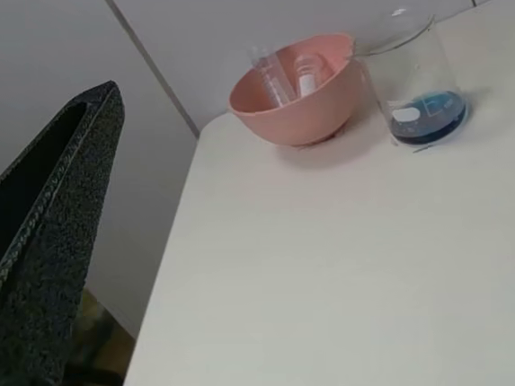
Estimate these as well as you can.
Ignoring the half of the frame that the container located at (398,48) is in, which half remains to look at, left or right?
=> left
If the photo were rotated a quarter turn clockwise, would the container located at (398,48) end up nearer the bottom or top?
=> bottom
